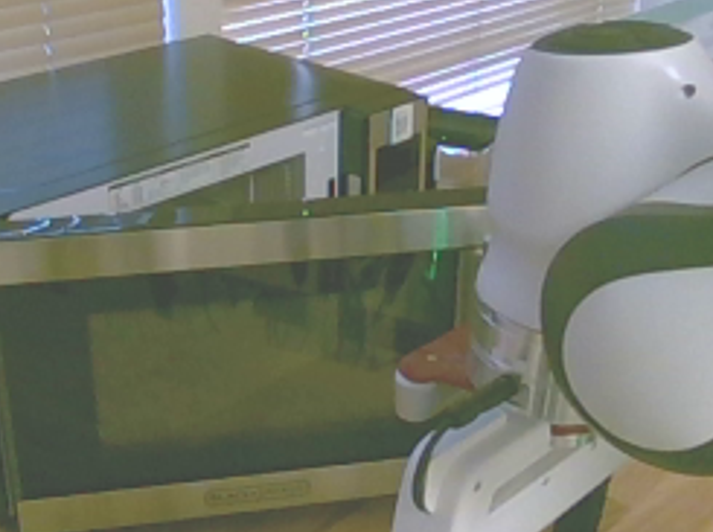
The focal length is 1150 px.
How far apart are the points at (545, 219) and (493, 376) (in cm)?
8.8
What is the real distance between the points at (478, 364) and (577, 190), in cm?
11.0
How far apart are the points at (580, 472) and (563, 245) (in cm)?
15.1
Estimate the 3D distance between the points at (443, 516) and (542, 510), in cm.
8.1
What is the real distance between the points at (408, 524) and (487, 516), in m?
0.037
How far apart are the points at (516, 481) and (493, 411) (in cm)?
4.3
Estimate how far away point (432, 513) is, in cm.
51.9
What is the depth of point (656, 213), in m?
0.400
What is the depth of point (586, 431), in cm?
55.1
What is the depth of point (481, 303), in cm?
54.5
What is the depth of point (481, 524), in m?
0.530
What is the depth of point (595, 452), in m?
0.594
